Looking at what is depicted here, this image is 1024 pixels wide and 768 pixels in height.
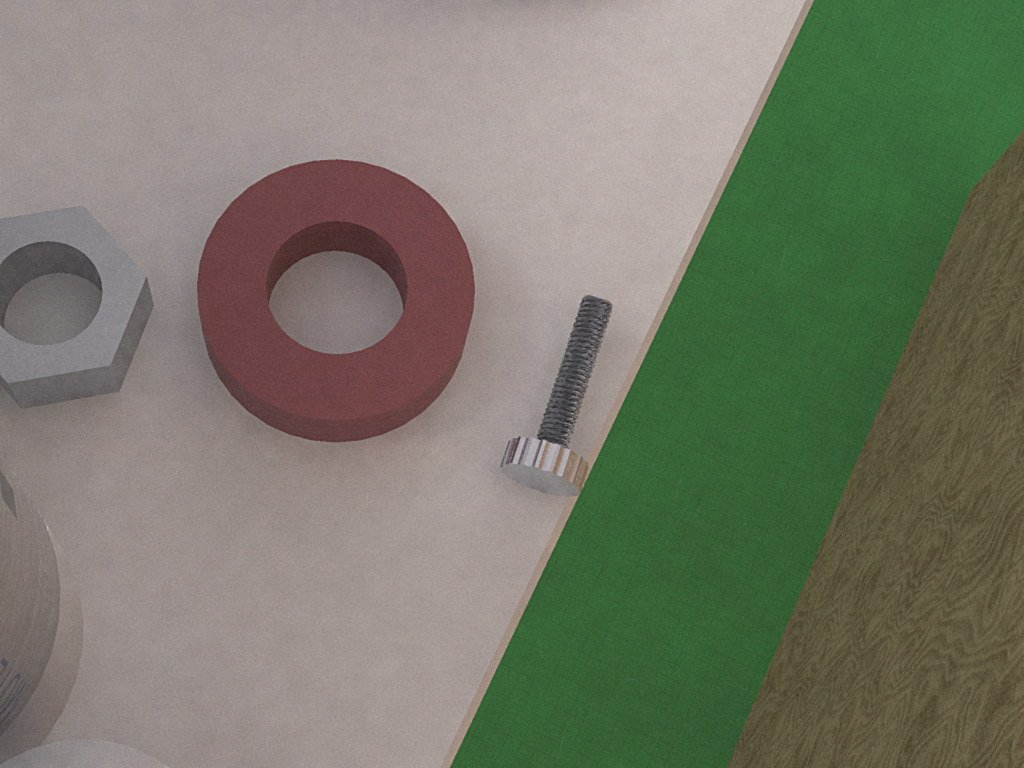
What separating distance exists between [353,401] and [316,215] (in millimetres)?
45

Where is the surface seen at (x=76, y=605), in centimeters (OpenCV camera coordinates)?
(-9.4, 4.8, 39.6)

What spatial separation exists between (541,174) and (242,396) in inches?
3.68

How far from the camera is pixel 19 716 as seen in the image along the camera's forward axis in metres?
0.362

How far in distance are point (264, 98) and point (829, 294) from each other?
0.743 m

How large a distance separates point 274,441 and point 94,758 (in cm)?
12.1

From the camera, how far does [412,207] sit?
423 millimetres

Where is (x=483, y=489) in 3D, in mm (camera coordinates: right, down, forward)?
(-7, 24, 425)

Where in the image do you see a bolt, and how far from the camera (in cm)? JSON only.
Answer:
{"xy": [550, 446], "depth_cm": 41.0}

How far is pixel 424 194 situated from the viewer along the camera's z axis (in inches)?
16.70

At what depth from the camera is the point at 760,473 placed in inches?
43.53

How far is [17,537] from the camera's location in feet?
1.032

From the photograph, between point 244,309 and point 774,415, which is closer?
point 244,309

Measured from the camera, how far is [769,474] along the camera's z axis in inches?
43.55

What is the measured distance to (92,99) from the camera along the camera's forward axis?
0.443m

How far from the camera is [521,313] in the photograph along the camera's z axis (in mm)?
438

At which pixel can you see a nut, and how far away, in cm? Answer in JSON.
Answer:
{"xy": [114, 323], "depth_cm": 40.6}

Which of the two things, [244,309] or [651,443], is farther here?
[651,443]

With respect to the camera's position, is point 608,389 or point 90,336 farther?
point 608,389
